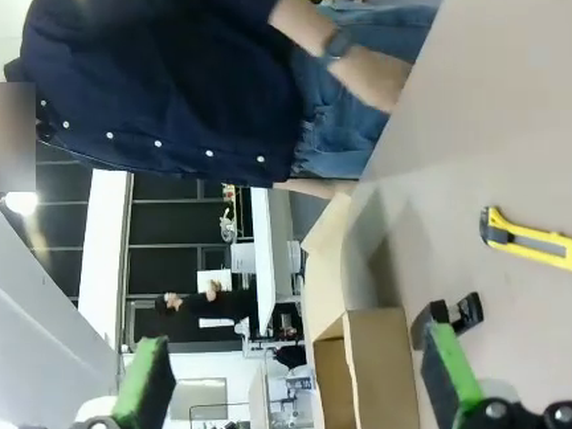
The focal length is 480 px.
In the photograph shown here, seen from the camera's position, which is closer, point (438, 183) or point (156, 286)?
point (438, 183)

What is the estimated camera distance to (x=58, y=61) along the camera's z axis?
0.696 meters

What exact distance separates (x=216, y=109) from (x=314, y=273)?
332 millimetres

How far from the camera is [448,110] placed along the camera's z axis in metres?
0.515

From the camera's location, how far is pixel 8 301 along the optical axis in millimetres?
3008

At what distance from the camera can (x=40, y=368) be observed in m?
3.421

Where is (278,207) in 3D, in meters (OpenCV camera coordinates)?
(-0.034, -0.034, 2.260)

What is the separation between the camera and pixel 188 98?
0.763 m

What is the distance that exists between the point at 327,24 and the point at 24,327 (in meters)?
3.465

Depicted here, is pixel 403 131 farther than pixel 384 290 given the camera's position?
No

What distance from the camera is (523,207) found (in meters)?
0.386

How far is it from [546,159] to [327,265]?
1.445ft

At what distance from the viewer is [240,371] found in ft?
20.050

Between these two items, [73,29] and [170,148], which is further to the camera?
[170,148]

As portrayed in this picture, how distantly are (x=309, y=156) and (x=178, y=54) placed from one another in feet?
1.012

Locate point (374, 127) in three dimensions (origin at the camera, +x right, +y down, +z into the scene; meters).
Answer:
(0.158, -0.155, 0.836)

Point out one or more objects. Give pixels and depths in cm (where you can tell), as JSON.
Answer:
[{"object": "box", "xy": [362, 372], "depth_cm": 60.8}, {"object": "stapler", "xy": [449, 314]}, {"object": "knife", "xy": [534, 242], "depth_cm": 36.9}]

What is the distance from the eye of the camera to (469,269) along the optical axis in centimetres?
48.2
